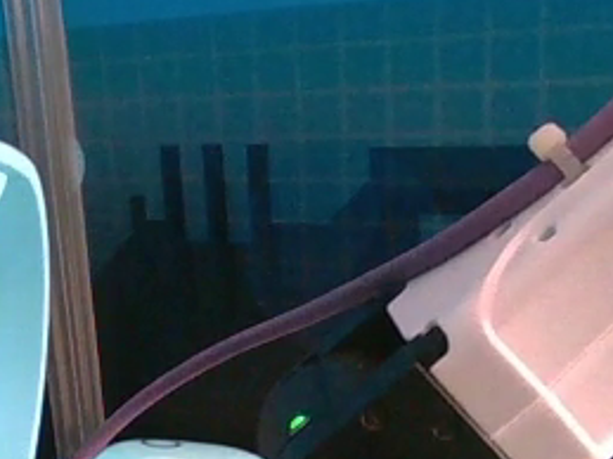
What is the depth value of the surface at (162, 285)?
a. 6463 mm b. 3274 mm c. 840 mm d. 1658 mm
c
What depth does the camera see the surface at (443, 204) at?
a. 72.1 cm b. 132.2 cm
a
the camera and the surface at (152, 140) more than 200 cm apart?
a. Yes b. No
b
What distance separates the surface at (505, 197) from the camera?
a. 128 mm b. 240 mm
b
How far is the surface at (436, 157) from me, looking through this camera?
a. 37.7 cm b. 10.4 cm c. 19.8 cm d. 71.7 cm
d
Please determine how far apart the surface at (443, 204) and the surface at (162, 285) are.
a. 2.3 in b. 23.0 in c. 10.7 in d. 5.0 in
c
